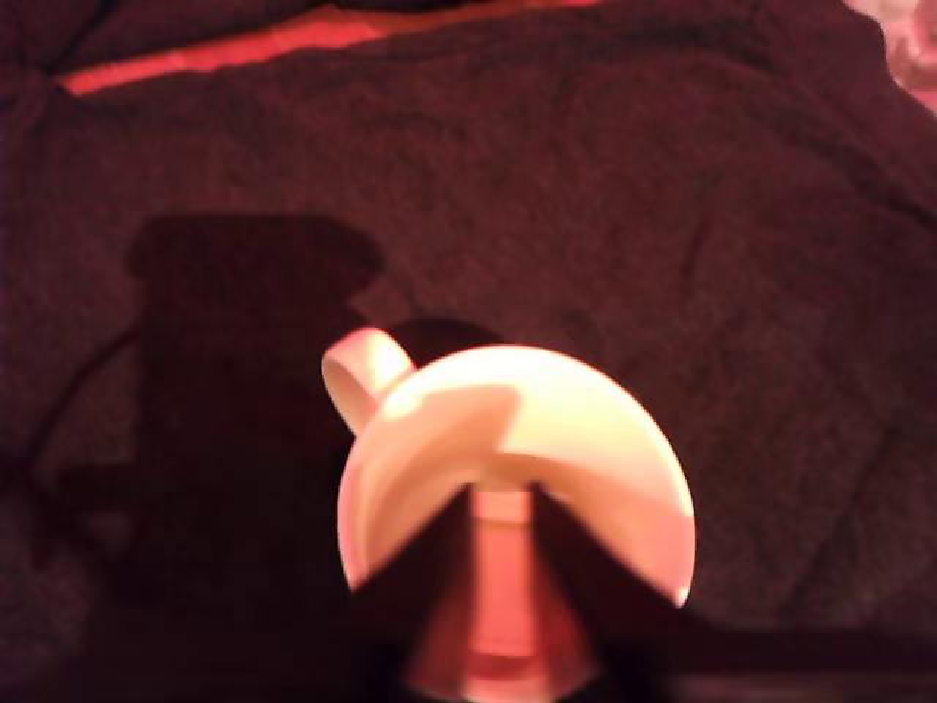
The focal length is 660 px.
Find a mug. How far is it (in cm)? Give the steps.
Position in the image: (499, 418)
Edge pixels: (349, 457), (683, 475)
Apparent size = √((683 - 349)² + (475 - 457)²) = 334 px
True size ≈ 8.0 cm
Depth = focal length · true size / apparent size = 660 · 8.0 / 334 = 15.8 cm
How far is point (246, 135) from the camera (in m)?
0.281
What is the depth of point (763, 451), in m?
0.250
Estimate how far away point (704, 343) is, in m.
0.267
